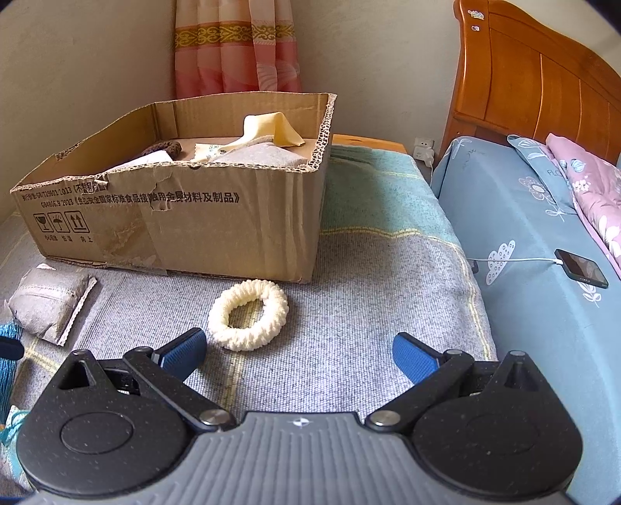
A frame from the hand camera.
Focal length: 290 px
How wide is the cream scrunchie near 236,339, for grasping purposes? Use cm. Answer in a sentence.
The estimated width of the cream scrunchie near 236,339 is 4.6 cm.
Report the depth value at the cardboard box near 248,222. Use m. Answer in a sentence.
The distance from the camera to the cardboard box near 248,222 is 0.145 m.
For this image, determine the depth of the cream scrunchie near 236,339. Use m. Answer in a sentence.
The cream scrunchie near 236,339 appears at a camera distance of 0.143 m.
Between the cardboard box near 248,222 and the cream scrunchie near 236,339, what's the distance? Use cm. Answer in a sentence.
As the crow flies, the cardboard box near 248,222 to the cream scrunchie near 236,339 is 6.0 cm.
